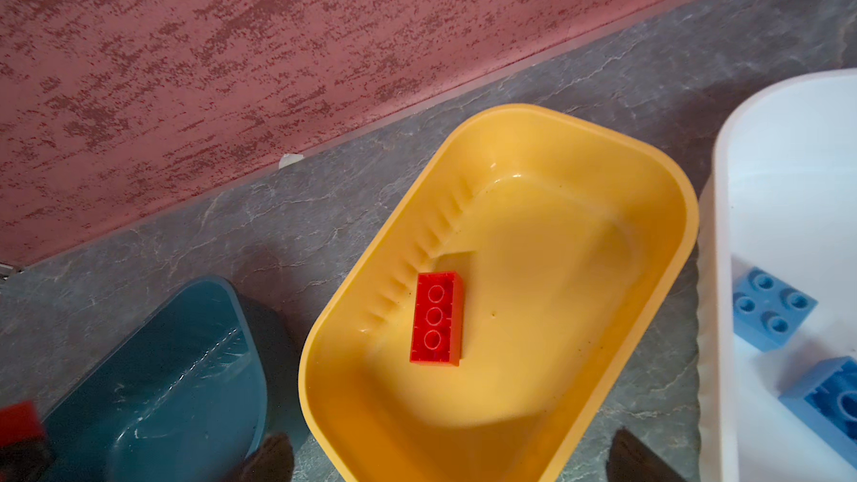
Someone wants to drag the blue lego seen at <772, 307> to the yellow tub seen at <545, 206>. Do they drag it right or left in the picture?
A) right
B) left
B)
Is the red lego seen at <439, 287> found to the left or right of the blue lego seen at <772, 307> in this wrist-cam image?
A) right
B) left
B)
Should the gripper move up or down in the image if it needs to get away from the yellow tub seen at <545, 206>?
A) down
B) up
A)
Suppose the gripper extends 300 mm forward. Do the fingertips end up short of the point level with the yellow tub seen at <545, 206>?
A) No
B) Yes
A)
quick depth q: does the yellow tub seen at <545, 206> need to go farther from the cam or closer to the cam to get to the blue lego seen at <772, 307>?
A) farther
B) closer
B)
